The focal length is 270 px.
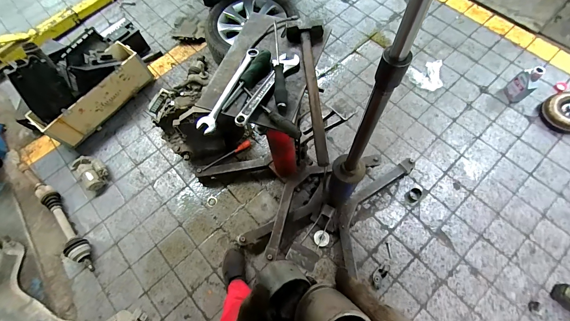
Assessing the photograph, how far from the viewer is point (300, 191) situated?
142.3 cm

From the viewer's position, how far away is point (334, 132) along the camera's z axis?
155.1cm

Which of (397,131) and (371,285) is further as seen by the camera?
(397,131)

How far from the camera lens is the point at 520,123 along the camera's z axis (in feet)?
5.033

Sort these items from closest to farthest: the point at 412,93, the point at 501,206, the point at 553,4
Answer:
1. the point at 501,206
2. the point at 412,93
3. the point at 553,4

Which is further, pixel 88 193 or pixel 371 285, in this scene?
pixel 88 193

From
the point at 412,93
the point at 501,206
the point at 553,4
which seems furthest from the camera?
the point at 553,4

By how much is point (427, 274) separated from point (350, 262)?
381 mm

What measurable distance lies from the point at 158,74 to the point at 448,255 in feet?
6.500

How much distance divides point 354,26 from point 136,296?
2.089 metres

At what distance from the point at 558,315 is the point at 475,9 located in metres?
1.813

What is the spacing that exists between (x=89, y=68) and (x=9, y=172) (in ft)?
2.555

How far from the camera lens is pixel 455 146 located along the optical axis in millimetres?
1500

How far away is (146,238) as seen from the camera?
1402 millimetres

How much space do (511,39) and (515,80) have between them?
42.1 centimetres

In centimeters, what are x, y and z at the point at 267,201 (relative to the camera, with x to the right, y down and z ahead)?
(-9.6, 22.1, 144.9)

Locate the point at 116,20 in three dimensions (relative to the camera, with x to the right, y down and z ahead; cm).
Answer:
(-121.7, -101.2, 195.9)

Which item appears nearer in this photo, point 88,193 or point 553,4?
point 88,193

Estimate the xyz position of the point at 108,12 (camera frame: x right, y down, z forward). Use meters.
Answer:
(-1.305, -1.097, 2.010)

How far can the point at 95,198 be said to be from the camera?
1492mm

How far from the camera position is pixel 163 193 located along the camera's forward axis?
1.482 meters

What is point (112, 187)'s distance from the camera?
1.520m

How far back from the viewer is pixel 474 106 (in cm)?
160.1
